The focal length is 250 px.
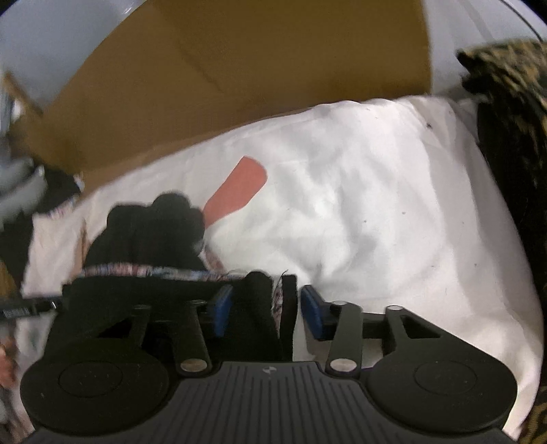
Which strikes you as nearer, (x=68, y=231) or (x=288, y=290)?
(x=288, y=290)

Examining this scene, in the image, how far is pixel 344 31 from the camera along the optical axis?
0.559 ft

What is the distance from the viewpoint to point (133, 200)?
0.958ft

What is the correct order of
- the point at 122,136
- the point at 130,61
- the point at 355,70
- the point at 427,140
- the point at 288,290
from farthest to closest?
the point at 122,136 > the point at 130,61 > the point at 355,70 > the point at 427,140 > the point at 288,290

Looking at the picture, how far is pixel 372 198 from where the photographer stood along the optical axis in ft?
0.529

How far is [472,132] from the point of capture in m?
0.143

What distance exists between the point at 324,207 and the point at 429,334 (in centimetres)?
12.0

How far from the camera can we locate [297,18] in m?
0.168

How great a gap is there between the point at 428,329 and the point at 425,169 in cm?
12.7

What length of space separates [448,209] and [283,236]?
115 mm

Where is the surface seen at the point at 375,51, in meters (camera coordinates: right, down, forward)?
(0.101, -0.171, 0.181)

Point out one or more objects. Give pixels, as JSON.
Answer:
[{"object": "dark leopard-pattern cloth", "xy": [513, 120]}]

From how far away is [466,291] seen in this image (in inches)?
4.21

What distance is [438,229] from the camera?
5.17 inches

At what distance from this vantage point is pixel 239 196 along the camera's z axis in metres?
0.216

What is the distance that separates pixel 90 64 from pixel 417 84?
0.456 m

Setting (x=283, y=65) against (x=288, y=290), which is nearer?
(x=288, y=290)

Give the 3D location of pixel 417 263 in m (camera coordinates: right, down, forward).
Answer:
(0.085, 0.018, 0.129)
